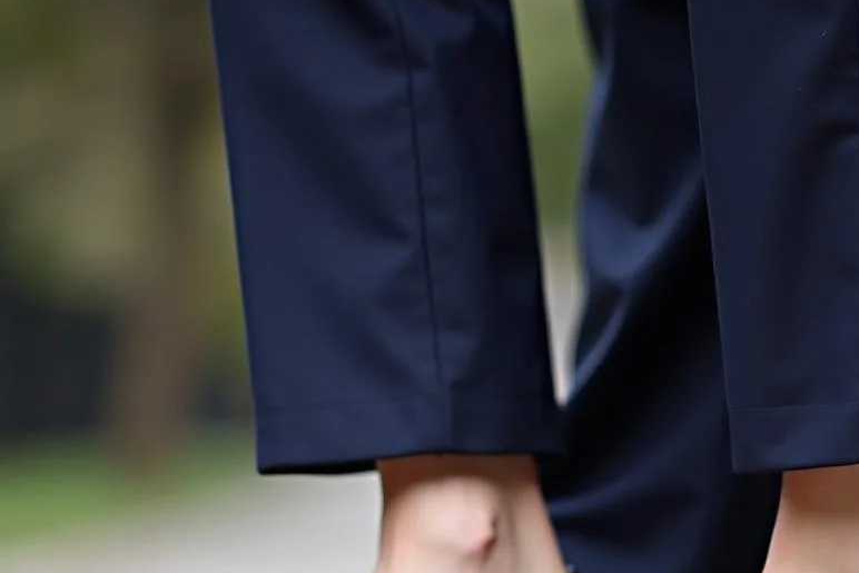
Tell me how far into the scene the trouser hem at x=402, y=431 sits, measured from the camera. 1.32 metres.
